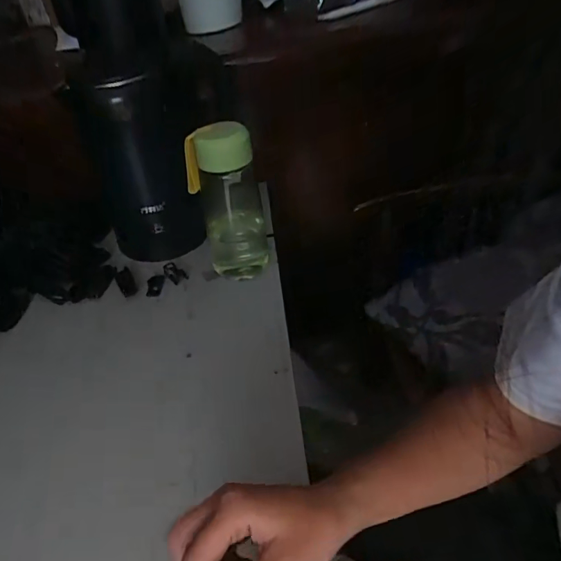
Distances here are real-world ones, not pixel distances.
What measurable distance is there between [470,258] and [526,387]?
0.493 meters

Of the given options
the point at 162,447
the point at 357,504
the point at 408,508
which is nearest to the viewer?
the point at 357,504

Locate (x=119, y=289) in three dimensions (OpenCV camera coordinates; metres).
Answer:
(-0.229, 0.014, 0.607)

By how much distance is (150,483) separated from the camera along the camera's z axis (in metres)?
0.388

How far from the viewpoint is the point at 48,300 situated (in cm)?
60.4

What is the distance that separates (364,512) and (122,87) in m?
0.514

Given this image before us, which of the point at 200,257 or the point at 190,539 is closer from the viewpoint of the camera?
the point at 190,539

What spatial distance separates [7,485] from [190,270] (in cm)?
34.7

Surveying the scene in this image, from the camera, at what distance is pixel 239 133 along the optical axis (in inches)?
19.77

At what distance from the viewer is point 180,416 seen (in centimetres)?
44.0

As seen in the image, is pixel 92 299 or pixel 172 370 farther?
pixel 92 299

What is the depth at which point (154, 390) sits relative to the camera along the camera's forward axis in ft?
1.491

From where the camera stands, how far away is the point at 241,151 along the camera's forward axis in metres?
0.519

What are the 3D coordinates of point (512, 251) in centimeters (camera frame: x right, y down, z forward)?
(36.2, -3.9, 77.1)

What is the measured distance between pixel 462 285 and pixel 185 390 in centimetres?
50.4

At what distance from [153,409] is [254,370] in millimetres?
117

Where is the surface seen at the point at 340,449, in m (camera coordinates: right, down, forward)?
(0.113, 0.341, 0.882)

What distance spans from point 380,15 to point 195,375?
644 millimetres

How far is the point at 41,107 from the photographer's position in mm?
505

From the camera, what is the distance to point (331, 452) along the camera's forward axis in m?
0.872

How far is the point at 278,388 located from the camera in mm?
468

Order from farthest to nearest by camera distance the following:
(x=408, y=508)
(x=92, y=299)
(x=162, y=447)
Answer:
(x=92, y=299) → (x=162, y=447) → (x=408, y=508)

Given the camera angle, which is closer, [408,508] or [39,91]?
[408,508]
